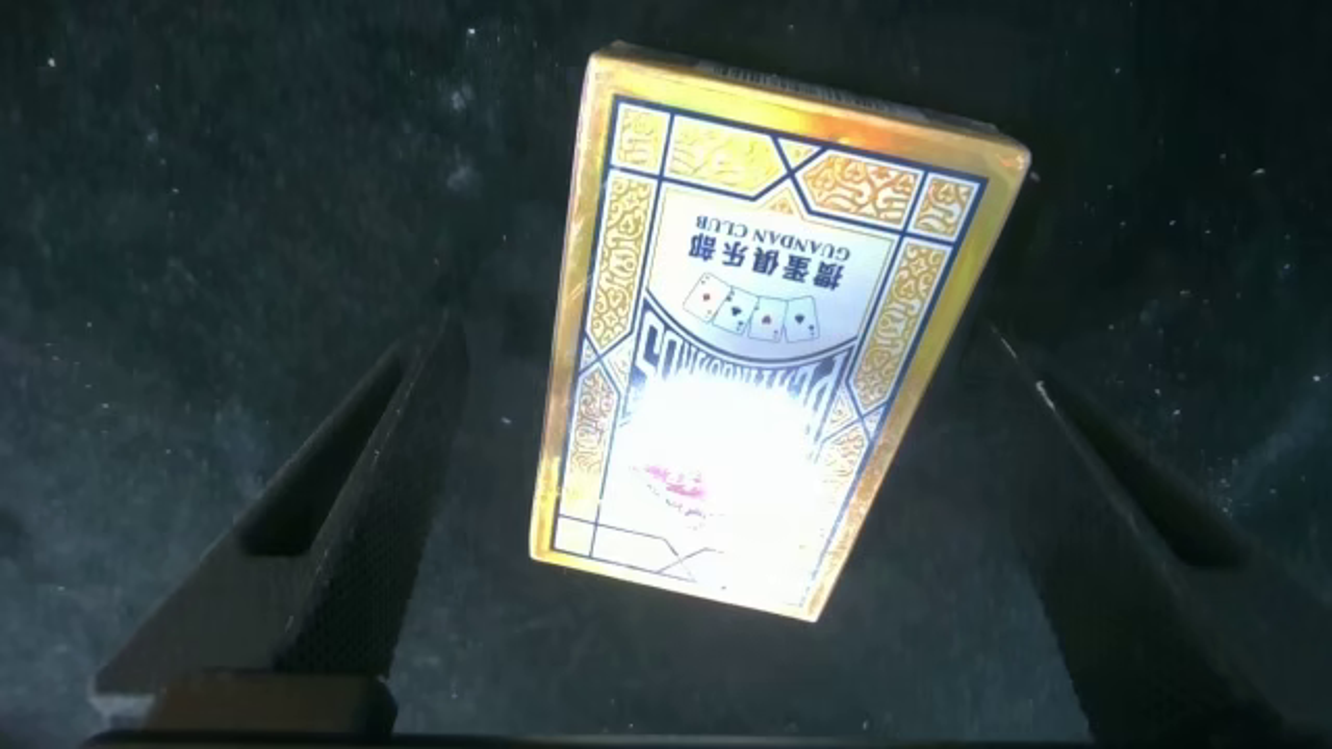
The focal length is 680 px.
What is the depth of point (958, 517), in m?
0.137
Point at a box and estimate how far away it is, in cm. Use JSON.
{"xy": [787, 207], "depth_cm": 9.8}
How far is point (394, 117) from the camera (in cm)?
11.0
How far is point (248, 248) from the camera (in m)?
0.124
